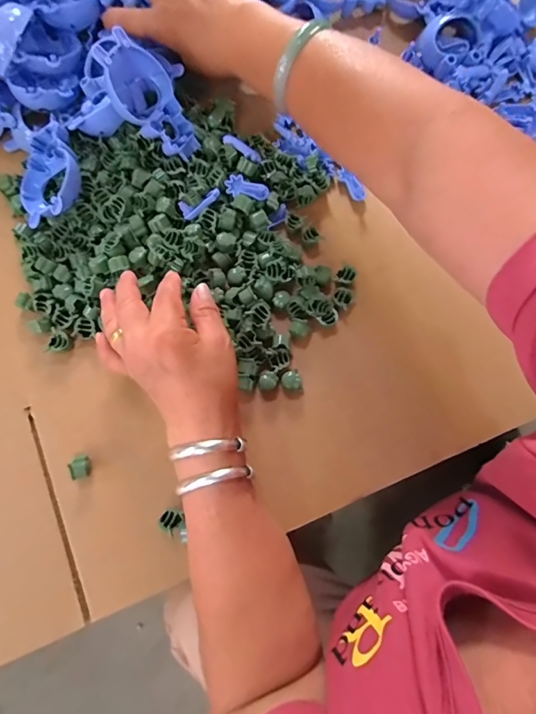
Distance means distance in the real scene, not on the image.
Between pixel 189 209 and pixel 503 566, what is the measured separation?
0.348 meters

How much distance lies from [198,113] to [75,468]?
342mm

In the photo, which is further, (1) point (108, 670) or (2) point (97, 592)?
(1) point (108, 670)

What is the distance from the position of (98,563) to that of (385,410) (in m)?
0.265

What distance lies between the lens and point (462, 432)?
13.98 inches

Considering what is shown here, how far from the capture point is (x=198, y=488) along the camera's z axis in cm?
29.0

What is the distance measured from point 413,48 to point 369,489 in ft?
1.477

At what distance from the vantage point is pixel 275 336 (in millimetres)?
360

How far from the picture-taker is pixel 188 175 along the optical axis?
382 mm

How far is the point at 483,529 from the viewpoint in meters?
0.266

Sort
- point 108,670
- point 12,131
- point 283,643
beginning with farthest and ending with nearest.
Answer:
point 108,670 → point 12,131 → point 283,643

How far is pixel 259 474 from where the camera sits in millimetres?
338

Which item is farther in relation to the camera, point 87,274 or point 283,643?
point 87,274

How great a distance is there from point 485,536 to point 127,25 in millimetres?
495

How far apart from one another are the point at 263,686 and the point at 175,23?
514mm

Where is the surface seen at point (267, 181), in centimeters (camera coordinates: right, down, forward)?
(0.0, -16.7, 39.5)

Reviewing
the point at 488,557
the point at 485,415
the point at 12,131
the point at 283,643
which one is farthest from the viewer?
the point at 12,131

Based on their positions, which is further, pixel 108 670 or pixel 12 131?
pixel 108 670

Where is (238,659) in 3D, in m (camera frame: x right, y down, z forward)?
(-0.019, 0.197, 0.269)

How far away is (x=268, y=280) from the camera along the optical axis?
1.214ft

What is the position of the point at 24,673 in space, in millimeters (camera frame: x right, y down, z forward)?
(-385, 501, 656)

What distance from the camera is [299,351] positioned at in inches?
14.59

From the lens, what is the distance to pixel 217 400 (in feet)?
0.906
